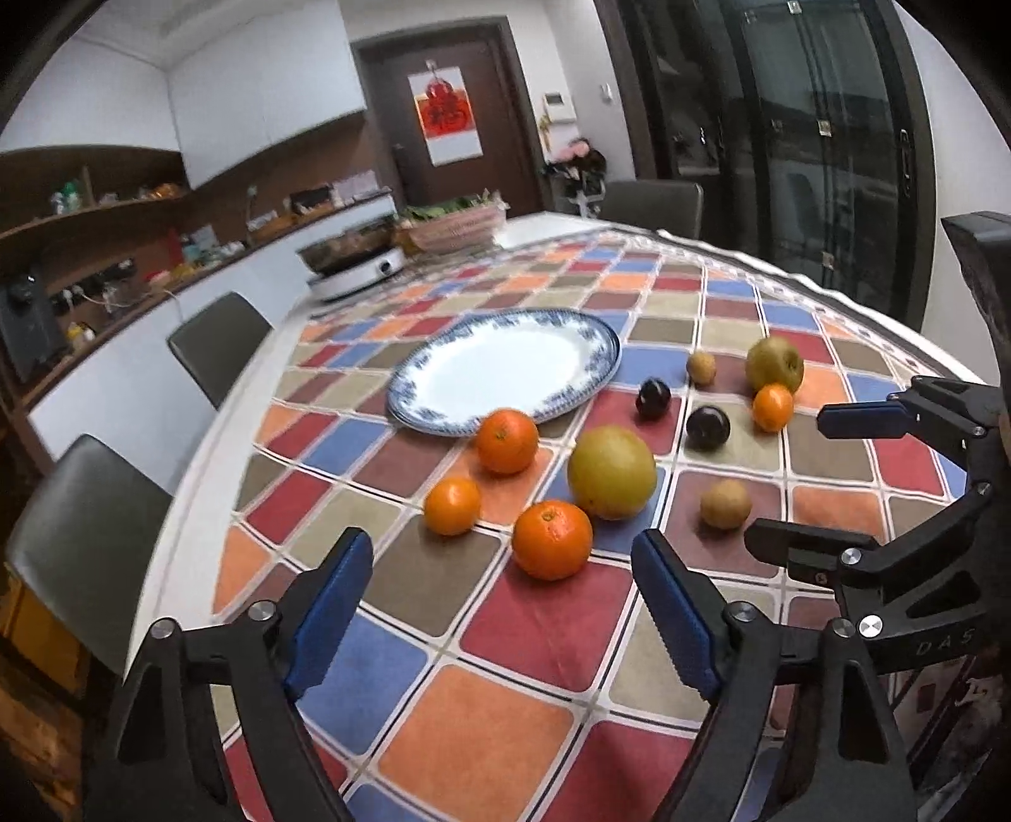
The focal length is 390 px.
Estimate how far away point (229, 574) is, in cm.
22.5
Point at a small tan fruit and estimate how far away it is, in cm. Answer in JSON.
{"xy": [725, 506], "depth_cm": 16.9}
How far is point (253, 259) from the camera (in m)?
1.573
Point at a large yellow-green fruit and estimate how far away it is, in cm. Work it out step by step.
Pixel: (612, 469)
Edges: (611, 425), (611, 519)
Size in pixels = 519 - 425 = 94 px
Physical size ~ 4.8 cm
Distance from the camera = focal length * physical size / size in pixels = 390 * 4.8 / 94 = 19.9 cm
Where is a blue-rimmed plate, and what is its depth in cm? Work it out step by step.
Pixel: (535, 361)
Edges: (388, 390), (620, 348)
Size in pixels = sqrt((620 - 388)**2 + (390 - 348)**2) = 236 px
Physical size ~ 21.4 cm
Distance from the camera = focal length * physical size / size in pixels = 390 * 21.4 / 236 = 35.4 cm
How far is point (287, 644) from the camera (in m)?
0.063
